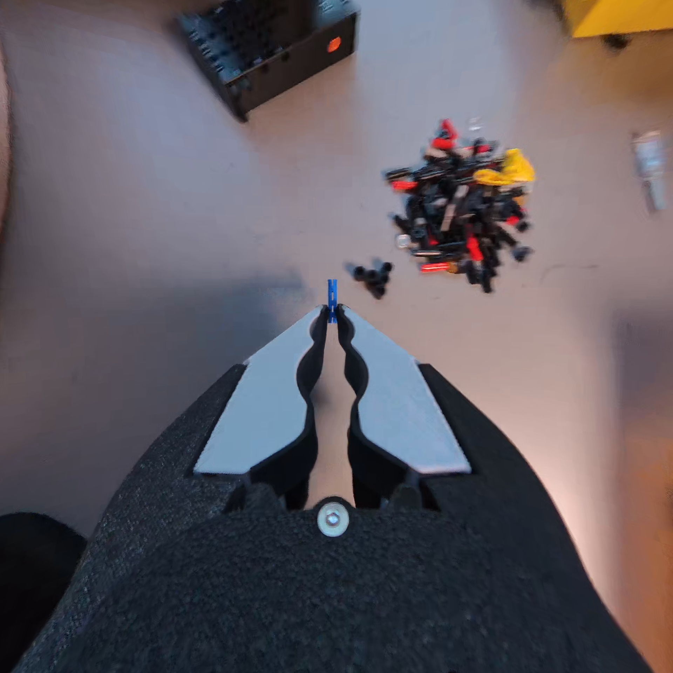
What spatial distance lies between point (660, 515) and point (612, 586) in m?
0.05

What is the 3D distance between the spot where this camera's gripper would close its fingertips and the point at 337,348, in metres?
0.03

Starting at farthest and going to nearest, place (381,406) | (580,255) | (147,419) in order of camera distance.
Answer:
1. (580,255)
2. (147,419)
3. (381,406)

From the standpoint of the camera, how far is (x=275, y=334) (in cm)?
17.6

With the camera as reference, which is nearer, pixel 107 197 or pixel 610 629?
pixel 610 629

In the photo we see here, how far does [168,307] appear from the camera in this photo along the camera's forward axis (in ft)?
0.58

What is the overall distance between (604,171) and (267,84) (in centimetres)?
24.4

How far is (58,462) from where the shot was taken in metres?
0.16

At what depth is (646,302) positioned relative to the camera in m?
0.18

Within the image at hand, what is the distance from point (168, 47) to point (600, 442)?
40.0 centimetres

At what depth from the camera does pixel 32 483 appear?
0.16 meters

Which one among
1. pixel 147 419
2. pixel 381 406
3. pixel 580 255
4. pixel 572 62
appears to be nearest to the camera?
pixel 381 406

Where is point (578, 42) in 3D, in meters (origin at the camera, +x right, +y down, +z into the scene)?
(0.187, -0.227, 0.218)

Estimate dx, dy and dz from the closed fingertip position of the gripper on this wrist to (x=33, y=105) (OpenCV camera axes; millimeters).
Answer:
(-215, -149, 48)

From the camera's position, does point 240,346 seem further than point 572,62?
No

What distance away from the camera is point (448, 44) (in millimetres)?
216

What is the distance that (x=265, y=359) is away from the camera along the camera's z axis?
0.10m

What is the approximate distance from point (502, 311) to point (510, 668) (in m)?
0.18

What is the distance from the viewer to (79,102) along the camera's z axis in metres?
0.20

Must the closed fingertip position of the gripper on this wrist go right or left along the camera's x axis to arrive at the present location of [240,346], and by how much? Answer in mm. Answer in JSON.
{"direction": "left", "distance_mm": 59}

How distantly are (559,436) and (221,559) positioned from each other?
0.644 ft

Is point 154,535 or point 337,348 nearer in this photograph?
point 154,535

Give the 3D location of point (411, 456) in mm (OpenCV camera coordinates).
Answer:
(18, 28, 67)

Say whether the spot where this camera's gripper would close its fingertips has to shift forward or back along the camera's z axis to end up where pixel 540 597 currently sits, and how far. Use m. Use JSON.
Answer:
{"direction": "back", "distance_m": 0.110}

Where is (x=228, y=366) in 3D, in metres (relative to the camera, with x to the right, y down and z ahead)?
(-0.066, 0.018, 0.172)

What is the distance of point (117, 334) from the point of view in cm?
17.3

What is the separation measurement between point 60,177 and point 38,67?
0.09 m
